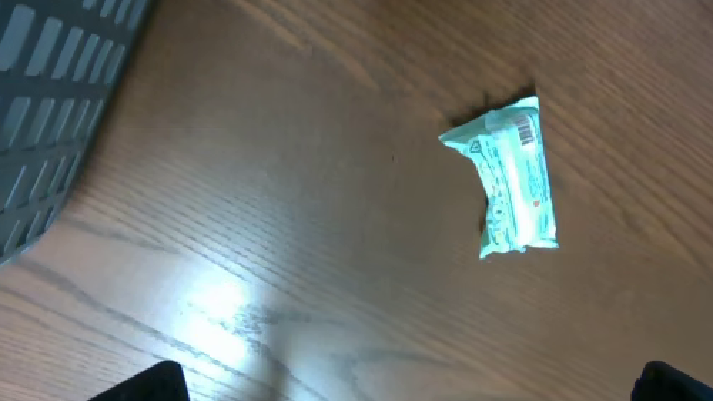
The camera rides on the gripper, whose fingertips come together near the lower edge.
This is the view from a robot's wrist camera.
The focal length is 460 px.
In the photo, the grey slotted basket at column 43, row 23 is found to the left of the gripper.
Counting only the direction the gripper points, the grey slotted basket is ahead of the jaw tips by 137 mm.
